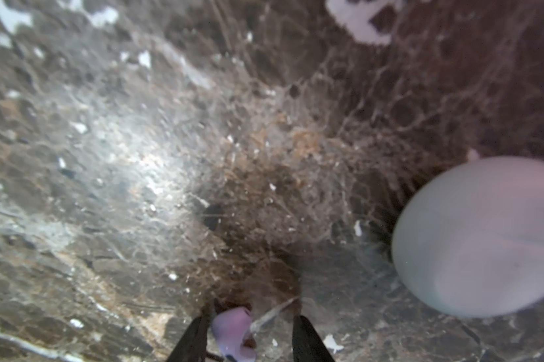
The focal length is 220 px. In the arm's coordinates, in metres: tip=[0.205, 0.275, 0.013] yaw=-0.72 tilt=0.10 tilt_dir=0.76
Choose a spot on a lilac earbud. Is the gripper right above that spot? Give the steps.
Lilac earbud: pixel (231, 324)
Going straight down, the gripper lands at: (248, 326)
Offset right in the picture ~ -0.008 m
Offset up in the picture ~ 0.004 m
Picture right, in the arm's axes = (cos(yaw), sin(yaw)) = (cos(-0.72), sin(-0.72)) = (0.752, -0.659)
Picture up, in the arm's axes = (-sin(yaw), cos(yaw)) = (0.659, 0.752)
Move = offset right * picture right + offset up * picture up = -0.008 * (0.752, -0.659) + 0.004 * (0.659, 0.752) = (-0.003, 0.008) m
Target = tip + move = (0.205, 0.275) + (-0.003, 0.008) = (0.202, 0.283) m
Length of the move = sqrt((-0.003)**2 + 0.008**2) = 0.009 m
Lined up (within 0.02 m)? 0.009 < 0.02, so yes
